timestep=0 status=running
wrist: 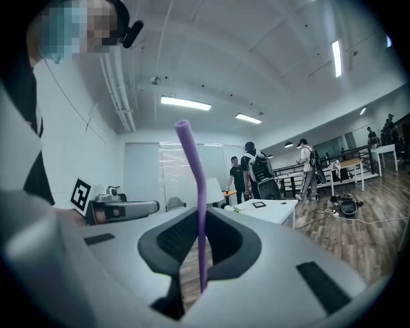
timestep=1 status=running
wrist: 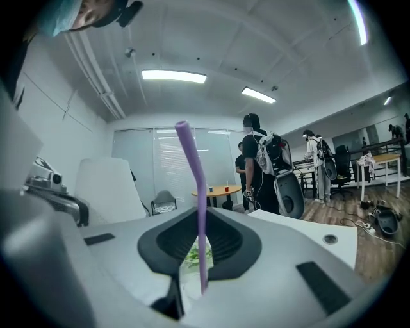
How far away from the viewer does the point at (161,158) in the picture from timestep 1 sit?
7.4 feet

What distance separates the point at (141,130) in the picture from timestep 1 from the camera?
7.2 feet

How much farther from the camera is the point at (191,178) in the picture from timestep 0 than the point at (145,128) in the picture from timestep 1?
2.2 feet

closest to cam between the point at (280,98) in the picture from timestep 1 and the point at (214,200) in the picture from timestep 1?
The point at (214,200) in the picture from timestep 1

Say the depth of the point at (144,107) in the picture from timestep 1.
7.6 feet

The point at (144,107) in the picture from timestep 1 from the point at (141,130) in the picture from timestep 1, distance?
2.4 feet

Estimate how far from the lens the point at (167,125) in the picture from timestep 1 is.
8.0 feet

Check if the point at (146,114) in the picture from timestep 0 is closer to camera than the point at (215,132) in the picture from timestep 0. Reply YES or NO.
YES

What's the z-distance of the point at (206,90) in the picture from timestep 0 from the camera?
8.5 feet

